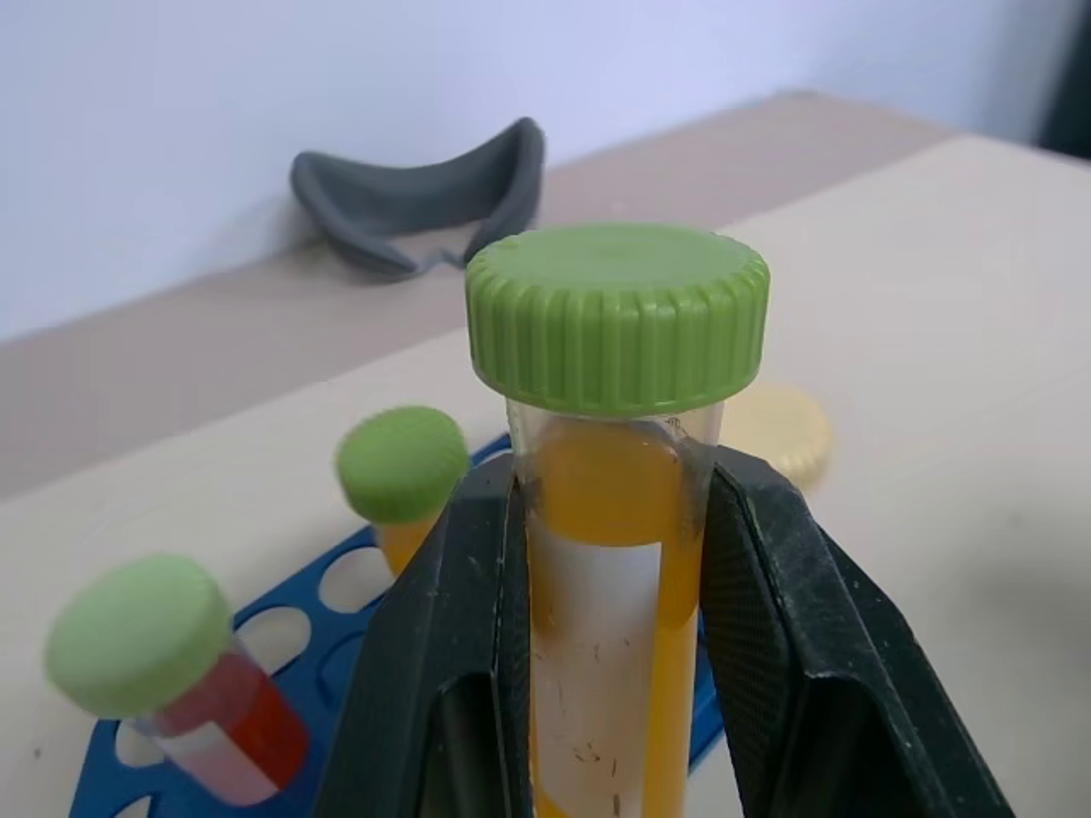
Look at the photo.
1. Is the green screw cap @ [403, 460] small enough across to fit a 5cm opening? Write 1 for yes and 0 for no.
1
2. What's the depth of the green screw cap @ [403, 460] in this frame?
~18.0cm
